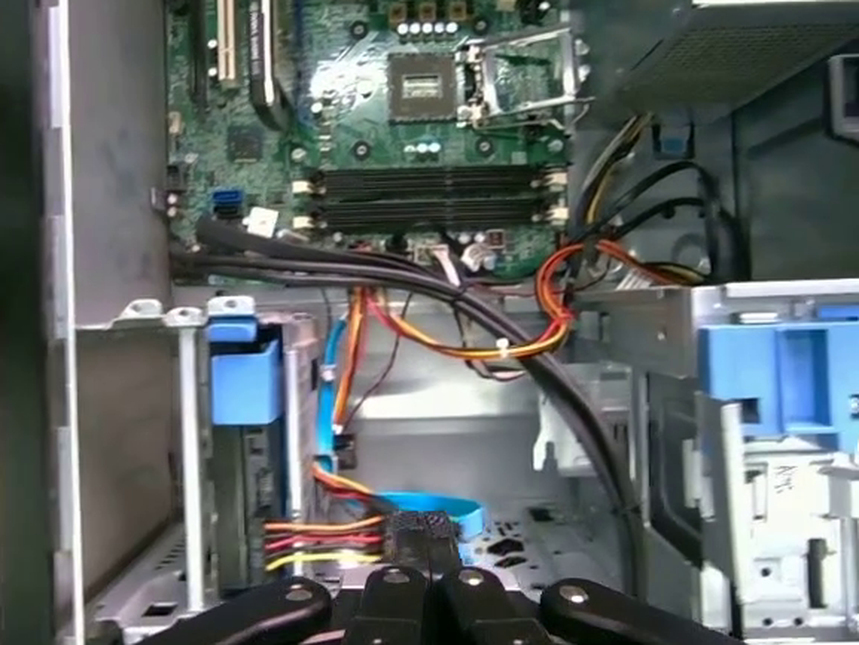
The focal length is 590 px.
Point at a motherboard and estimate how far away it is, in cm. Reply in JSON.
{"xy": [372, 91], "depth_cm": 36.0}
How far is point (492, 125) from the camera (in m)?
0.358
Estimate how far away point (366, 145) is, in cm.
35.8
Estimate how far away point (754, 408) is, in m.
0.204
